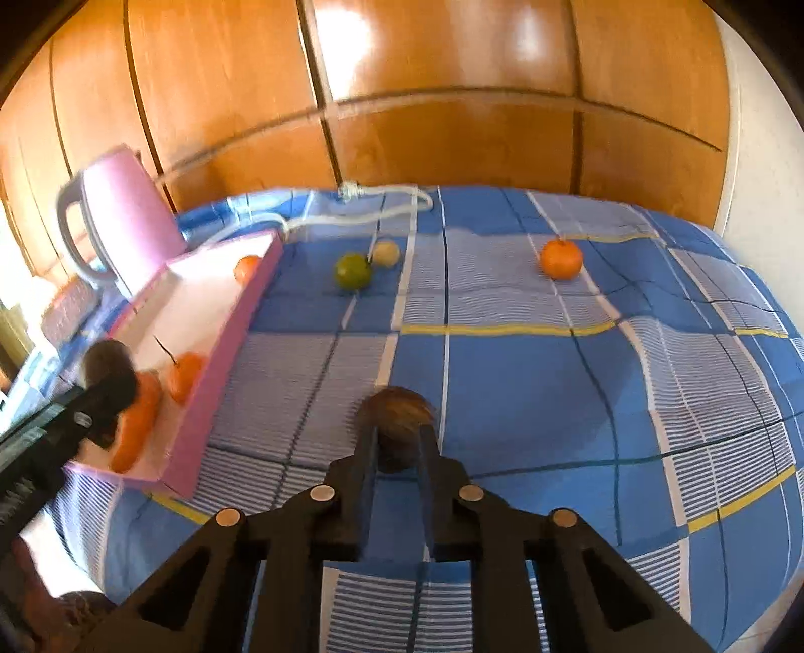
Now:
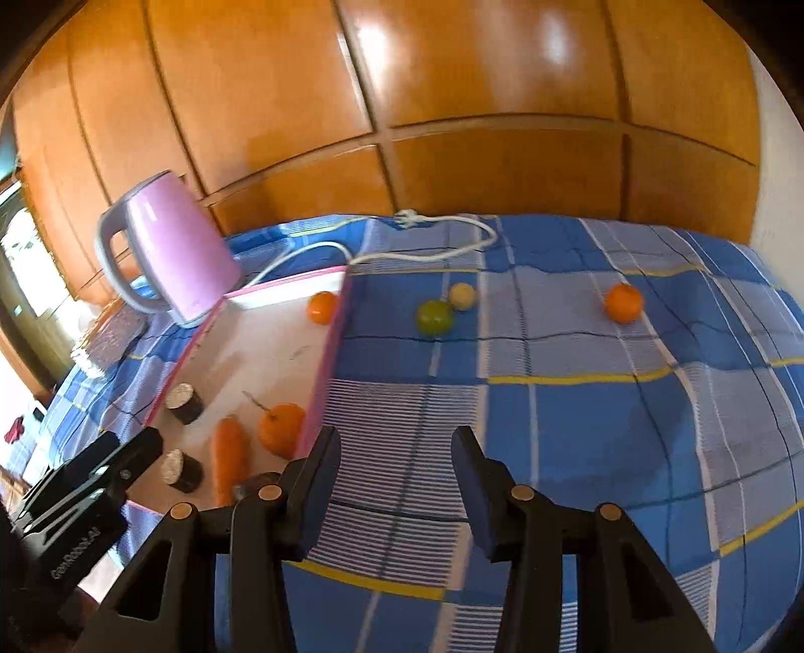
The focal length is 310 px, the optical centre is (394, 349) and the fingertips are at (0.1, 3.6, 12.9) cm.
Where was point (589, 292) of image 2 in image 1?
[524, 251]
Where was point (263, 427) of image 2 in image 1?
[167, 373]
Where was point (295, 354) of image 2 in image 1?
[216, 312]
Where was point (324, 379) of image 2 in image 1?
[236, 332]
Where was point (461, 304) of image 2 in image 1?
[384, 262]
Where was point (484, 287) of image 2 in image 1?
[411, 247]
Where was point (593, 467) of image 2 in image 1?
[516, 421]
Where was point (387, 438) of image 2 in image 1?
[288, 386]
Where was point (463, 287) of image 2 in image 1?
[387, 246]
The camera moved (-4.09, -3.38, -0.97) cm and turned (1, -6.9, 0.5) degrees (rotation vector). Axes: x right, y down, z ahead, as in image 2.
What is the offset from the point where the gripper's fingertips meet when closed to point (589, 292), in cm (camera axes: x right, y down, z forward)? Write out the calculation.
Same point in image 1: (524, 251)
Lens distortion: significant, but it mostly cancels in the depth
Without the rotation = (524, 251) rotated by (-1, 6.9, -0.5) degrees = (569, 250)
Disparity in y = 250 - 292 = -42 px
Pixels from centre = 250 - 349 = -99 px
Depth = (focal length × move down - pixels from centre × move ahead) / disparity = (310 × (-3.38) - (-99) × (-0.97)) / (-42) = (-1047.8 - 96.03) / (-42) = -1143.83 / (-42) = 27.2 cm
Right of the camera ≈ 20.3 cm
Down from the camera ≈ -6.0 cm
From the fingertips = (right, down, depth) - fingertips = (20.3, -6.0, 27.2) - (0.1, 3.6, 12.9) = (20.2, -9.6, 14.3) cm
Between the fingers? no
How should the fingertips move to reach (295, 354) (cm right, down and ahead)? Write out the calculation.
Same point in image 1: (216, 312)
Lens distortion: too large to triangulate
Estimated depth ≈ 29.7 cm
Right of the camera ≈ -9.9 cm
Down from the camera ≈ 0.5 cm
From the fingertips = (right, down, depth) - fingertips = (-9.9, 0.5, 29.7) - (0.1, 3.6, 12.9) = (-10.0, -3.1, 16.8) cm
Between the fingers? no
